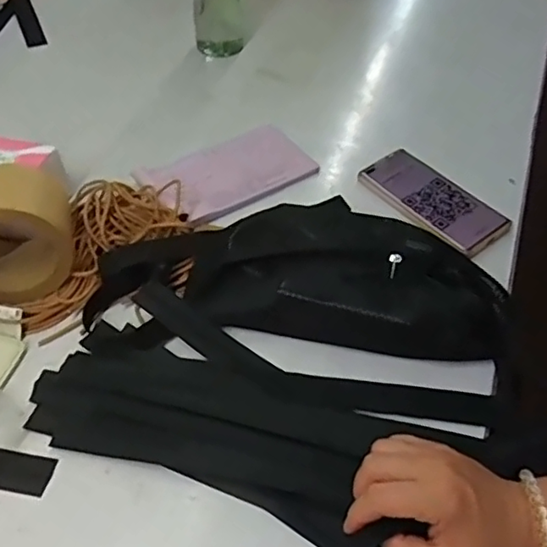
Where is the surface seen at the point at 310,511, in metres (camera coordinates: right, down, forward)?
(0.027, 0.175, 0.427)

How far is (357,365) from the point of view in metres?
0.509

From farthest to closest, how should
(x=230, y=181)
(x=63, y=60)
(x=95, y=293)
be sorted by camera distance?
(x=63, y=60) → (x=230, y=181) → (x=95, y=293)

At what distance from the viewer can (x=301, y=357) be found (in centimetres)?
51.6

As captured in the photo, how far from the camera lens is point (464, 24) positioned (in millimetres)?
954

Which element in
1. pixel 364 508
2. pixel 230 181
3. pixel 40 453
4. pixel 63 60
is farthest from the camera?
pixel 63 60

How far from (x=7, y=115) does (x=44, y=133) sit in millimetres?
66

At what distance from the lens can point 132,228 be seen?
1.970ft

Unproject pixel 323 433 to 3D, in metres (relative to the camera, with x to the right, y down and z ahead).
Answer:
(0.040, 0.127, 0.463)

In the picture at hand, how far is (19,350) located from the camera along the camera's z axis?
0.519m

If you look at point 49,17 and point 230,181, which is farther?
point 49,17

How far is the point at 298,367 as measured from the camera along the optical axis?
20.11 inches

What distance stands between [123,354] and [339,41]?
0.675 meters

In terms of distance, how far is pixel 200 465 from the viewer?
1.470ft

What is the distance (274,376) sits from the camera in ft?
1.649

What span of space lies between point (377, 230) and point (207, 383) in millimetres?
221

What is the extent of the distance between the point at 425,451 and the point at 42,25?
33.81 inches

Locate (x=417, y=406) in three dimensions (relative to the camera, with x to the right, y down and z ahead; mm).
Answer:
(120, 110, 483)

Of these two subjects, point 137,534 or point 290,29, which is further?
point 290,29

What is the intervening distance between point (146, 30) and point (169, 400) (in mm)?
629

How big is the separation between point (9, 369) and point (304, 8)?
0.741 m

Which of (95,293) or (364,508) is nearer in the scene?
(364,508)

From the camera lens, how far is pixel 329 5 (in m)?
0.971
